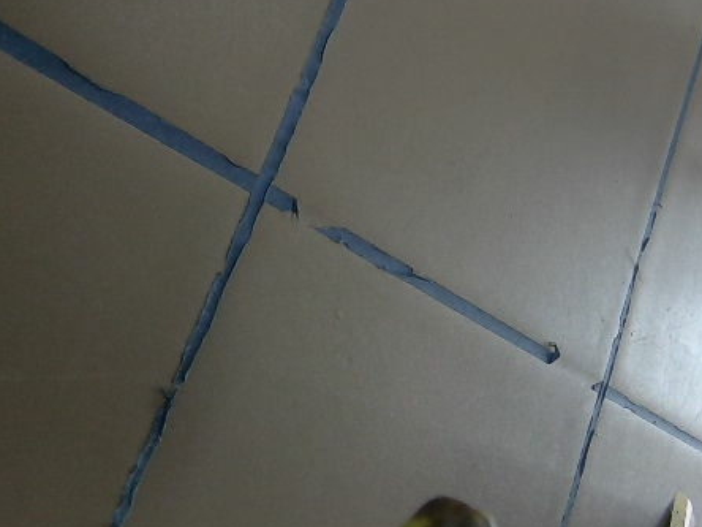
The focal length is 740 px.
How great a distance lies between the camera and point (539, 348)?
0.555 meters

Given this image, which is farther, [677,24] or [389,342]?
[677,24]

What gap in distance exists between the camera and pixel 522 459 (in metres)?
0.556

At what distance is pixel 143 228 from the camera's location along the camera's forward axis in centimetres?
33.5

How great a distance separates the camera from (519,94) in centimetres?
50.5

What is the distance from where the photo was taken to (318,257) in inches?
15.88

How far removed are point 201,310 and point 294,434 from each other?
0.094 metres

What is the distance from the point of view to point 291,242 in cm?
39.1

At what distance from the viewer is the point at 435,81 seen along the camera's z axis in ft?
1.471

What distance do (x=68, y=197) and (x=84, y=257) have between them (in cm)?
2.6

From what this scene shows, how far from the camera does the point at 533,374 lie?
0.554m

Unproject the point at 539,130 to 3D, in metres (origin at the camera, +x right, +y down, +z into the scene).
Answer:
(0.137, -0.096, 0.525)

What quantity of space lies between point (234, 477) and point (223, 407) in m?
0.038

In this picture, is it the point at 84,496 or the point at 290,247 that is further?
the point at 290,247

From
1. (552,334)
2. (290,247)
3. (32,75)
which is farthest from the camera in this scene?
(552,334)

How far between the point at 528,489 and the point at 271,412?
264 mm

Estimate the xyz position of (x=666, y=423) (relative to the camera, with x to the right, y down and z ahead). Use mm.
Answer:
(307, 155, 714)

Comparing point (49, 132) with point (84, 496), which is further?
point (84, 496)

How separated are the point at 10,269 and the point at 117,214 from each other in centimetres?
4.9

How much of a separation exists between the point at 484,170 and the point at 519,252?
7.3 cm

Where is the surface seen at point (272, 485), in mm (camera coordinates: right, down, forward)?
(-42, 118, 402)

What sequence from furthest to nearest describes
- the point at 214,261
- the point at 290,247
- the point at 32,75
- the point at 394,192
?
the point at 394,192
the point at 290,247
the point at 214,261
the point at 32,75

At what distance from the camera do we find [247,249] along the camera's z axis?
37.2 cm
